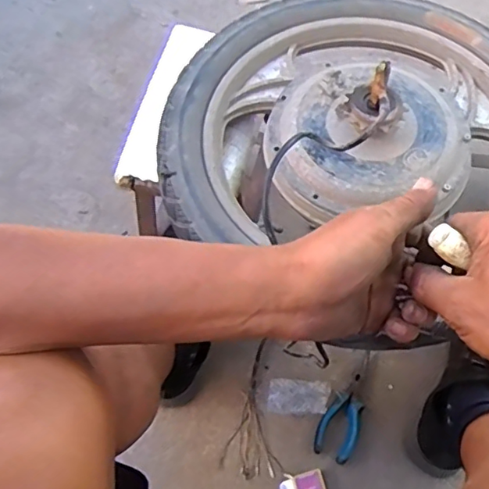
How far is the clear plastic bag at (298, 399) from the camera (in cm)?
75.6
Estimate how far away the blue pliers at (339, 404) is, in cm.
75.4
